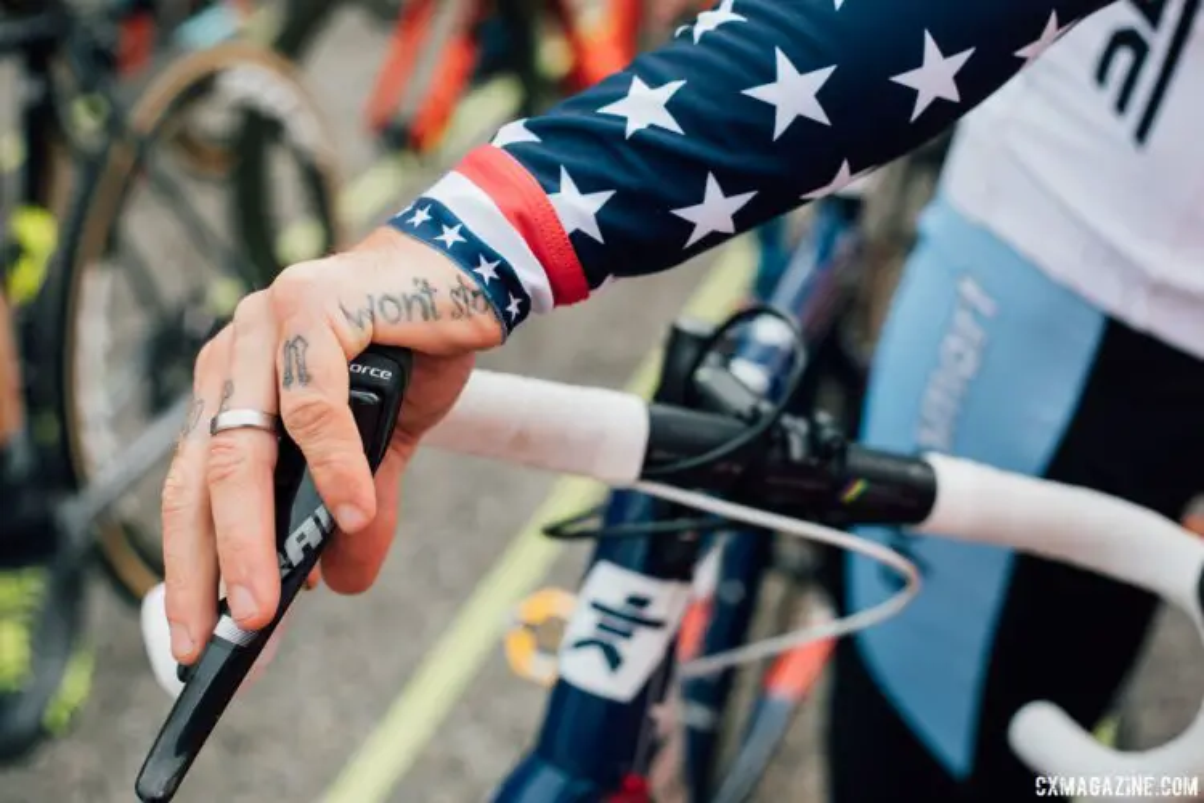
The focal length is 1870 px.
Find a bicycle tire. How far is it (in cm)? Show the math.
Pixel: (95, 240)
Endpoints: (109, 577), (206, 52)
Size in pixels = √((206 - 109)² + (577 - 52)²) = 534 px
Real size ≈ 61.2 cm
Distance = focal length · real size / size in pixels = 1870 · 61.2 / 534 = 214.3 cm
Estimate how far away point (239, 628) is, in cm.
83.3
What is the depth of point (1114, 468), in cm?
131.3
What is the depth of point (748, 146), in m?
0.93
